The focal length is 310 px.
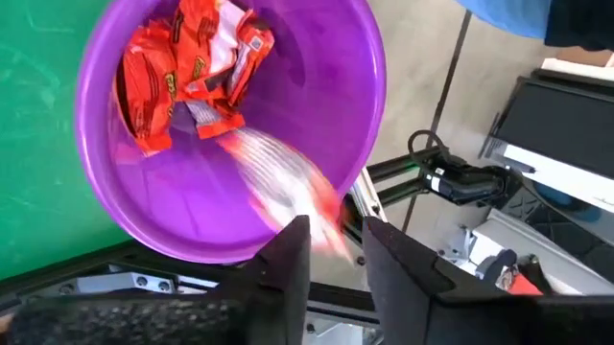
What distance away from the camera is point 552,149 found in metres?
2.37

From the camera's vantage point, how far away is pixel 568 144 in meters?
2.29

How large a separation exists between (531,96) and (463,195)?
262.7cm

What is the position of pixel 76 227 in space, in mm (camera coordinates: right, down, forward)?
(-192, 43, 252)

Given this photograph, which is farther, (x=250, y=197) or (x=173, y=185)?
(x=250, y=197)

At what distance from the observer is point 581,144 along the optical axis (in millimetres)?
2227

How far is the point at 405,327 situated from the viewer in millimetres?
72

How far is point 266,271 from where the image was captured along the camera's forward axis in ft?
0.22

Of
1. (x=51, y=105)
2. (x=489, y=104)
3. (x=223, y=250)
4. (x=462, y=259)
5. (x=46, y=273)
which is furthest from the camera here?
(x=462, y=259)

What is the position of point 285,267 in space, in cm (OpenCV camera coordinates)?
(-0.5, 2.0, 6.8)

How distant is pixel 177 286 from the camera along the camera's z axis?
26.4 centimetres

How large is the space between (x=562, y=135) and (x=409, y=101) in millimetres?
1402

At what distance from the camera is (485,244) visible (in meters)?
3.04

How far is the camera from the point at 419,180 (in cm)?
52.4

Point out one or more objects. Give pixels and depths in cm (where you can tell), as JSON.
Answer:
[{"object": "red wrappers", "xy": [187, 66], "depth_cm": 19.6}, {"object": "blurred orange-and-clear candy", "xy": [283, 187]}]

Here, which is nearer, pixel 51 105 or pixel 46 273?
pixel 51 105

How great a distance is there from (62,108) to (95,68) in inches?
5.67

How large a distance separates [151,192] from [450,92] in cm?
220.9
